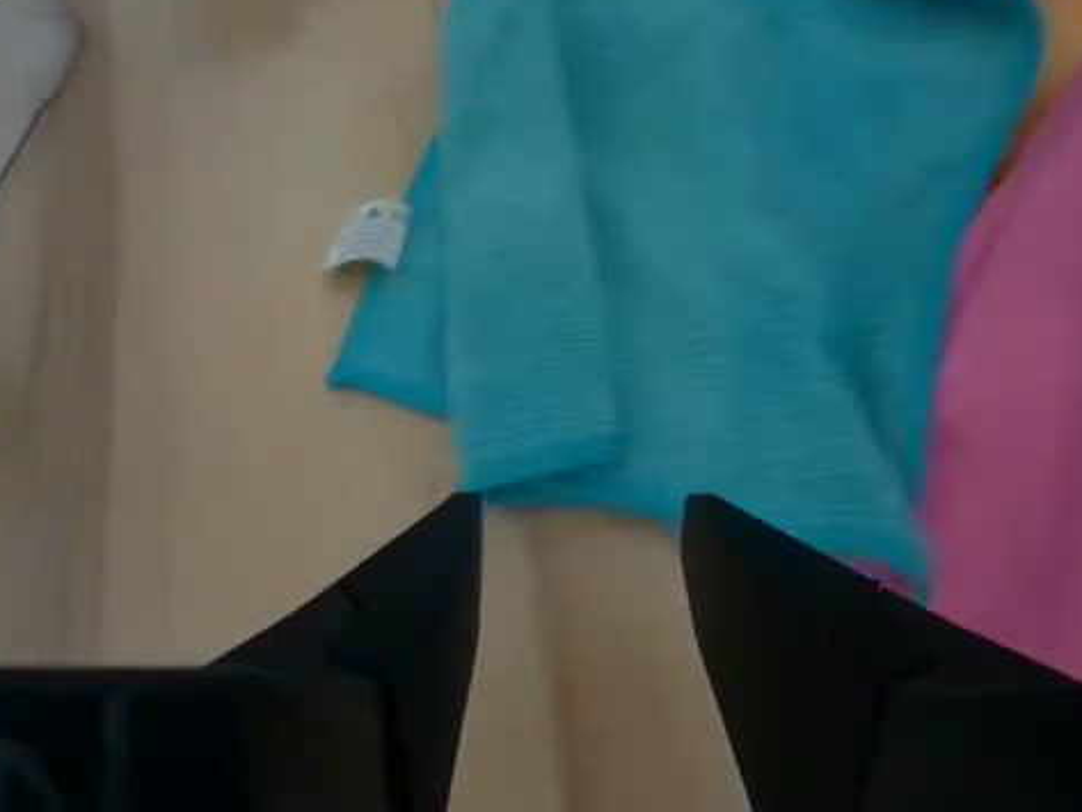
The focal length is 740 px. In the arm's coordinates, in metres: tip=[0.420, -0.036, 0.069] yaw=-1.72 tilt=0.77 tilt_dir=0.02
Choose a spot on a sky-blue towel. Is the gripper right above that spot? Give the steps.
Sky-blue towel: at (707, 264)
Where the gripper would land: (624, 607)
Offset right in the picture ≈ 0.025 m
Offset up in the picture ≈ 0.081 m
Picture right, in the arm's axes = (cos(yaw), sin(yaw)) = (cos(-1.72), sin(-1.72)) = (-0.149, -0.989)
Picture up, in the arm's axes = (-sin(yaw), cos(yaw)) = (0.989, -0.149)
Move = offset right × picture right + offset up × picture up = 0.025 × (-0.149, -0.989) + 0.081 × (0.989, -0.149) = (0.076, -0.037) m
Target = tip + move = (0.420, -0.036) + (0.076, -0.037) = (0.496, -0.073) m
Distance to move = √(0.076² + (-0.037)²) = 0.085 m
Lined up (within 0.02 m)? 0.085 ≥ 0.02, so no
